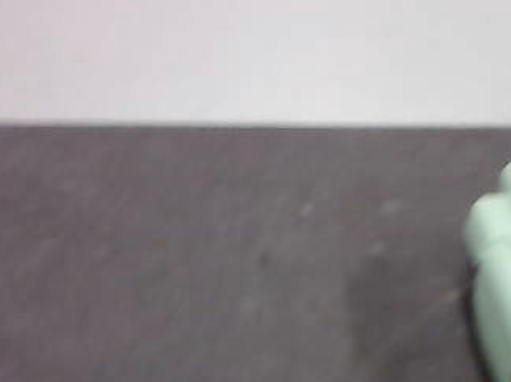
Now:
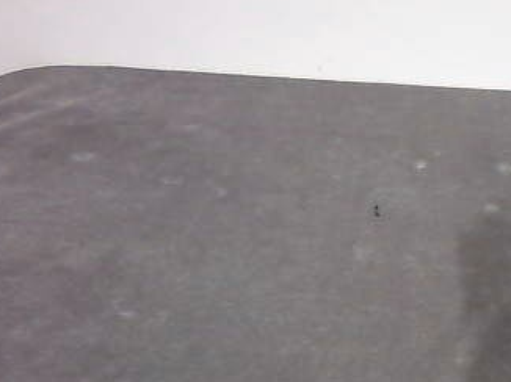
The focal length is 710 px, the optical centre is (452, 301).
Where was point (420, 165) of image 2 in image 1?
[306, 209]
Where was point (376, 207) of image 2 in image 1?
[263, 256]
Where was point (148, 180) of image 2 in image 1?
[24, 244]
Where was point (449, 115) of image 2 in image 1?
[332, 154]
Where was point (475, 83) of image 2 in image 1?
[357, 120]
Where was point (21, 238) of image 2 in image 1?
out of view
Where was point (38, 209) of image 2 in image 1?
out of view
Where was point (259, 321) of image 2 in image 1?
out of view
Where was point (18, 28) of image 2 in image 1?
out of view
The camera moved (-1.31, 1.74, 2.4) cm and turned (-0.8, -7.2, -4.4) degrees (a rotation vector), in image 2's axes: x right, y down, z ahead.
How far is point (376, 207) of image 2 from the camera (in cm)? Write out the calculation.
Match in image 1: (263, 256)
Lens distortion: small
Without the rotation = (263, 256) rotated by (0.8, 7.2, 4.4) degrees = (360, 237)
Disparity in y = 237 - 207 = 30 px
Pixels from centre = 237 - 301 = -64 px
Depth = (focal length × move down - pixels from centre × move ahead) / disparity = (710 × 1.74 - (-64) × 2.4) / 30 = (1235.4 - (-153.6)) / 30 = 1389 / 30 = 46.3 cm
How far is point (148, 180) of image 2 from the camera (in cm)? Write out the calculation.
Match in image 1: (24, 244)
Lens distortion: small
Without the rotation = (24, 244) rotated by (0.8, 7.2, 4.4) degrees = (143, 211)
Disparity in y = 211 - 180 = 31 px
Pixels from centre = 211 - 301 = -90 px
Depth = (focal length × move down - pixels from centre × move ahead) / disparity = (710 × 1.74 - (-90) × 2.4) / 31 = (1235.4 - (-216)) / 31 = 1451.4 / 31 = 46.8 cm
